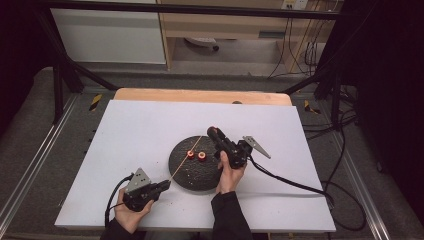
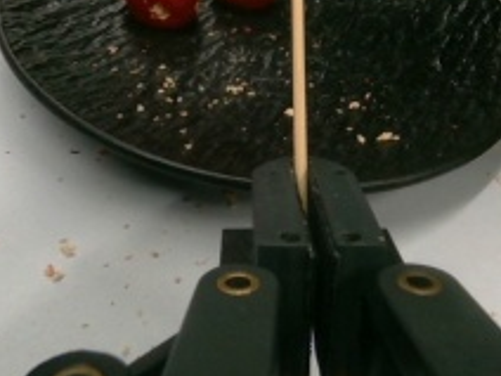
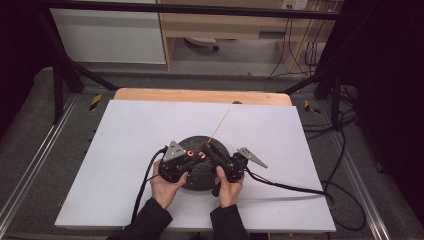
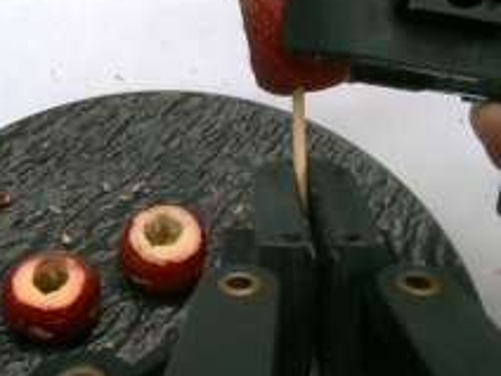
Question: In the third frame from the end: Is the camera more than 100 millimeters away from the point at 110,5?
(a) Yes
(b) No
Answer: a

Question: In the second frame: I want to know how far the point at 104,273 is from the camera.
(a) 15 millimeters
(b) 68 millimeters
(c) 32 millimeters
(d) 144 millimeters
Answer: d

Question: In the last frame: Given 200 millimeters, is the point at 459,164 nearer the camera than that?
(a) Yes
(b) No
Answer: b

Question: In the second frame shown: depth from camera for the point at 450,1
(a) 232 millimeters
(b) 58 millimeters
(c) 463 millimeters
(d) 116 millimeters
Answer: a

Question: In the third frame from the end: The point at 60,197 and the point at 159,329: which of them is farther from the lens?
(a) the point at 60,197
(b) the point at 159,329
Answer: a

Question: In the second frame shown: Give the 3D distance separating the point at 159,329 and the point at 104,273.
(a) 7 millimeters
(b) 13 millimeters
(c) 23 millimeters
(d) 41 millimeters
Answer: c

